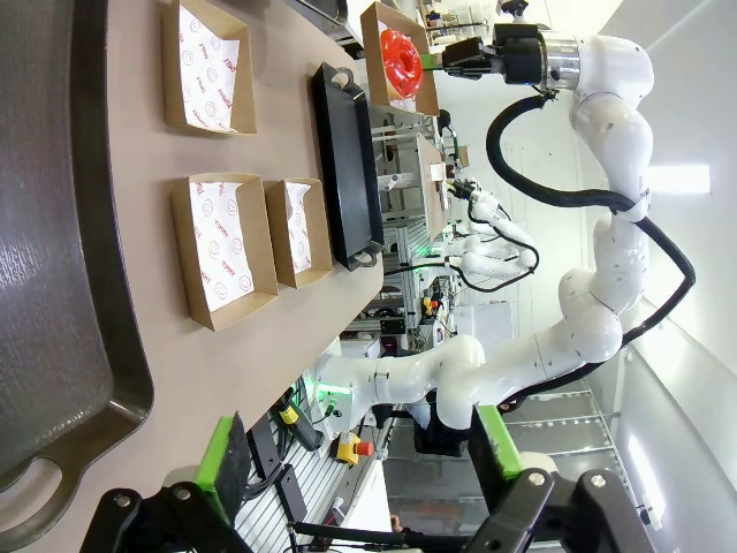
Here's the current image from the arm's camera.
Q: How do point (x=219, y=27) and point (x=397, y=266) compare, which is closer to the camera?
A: Point (x=219, y=27)
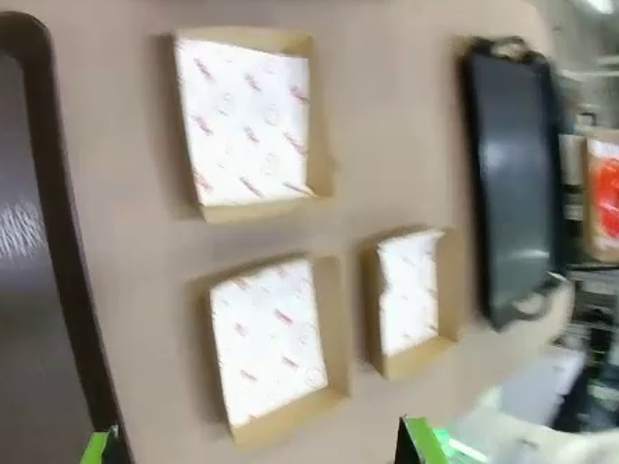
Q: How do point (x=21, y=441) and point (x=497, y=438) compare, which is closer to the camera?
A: Point (x=21, y=441)
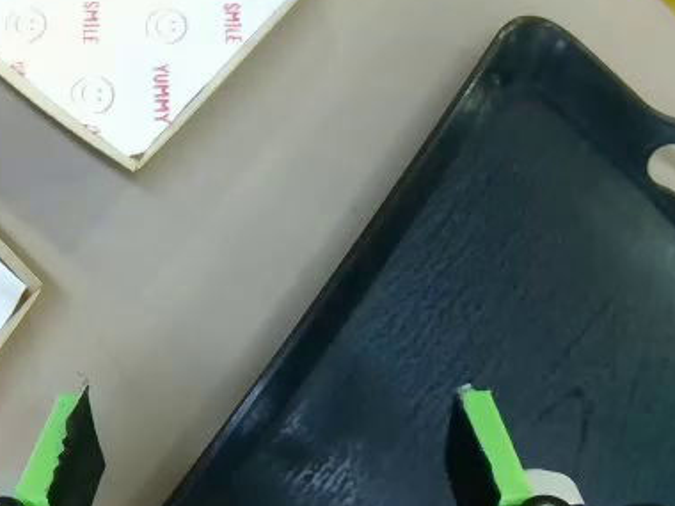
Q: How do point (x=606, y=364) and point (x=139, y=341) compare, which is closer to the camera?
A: Point (x=139, y=341)
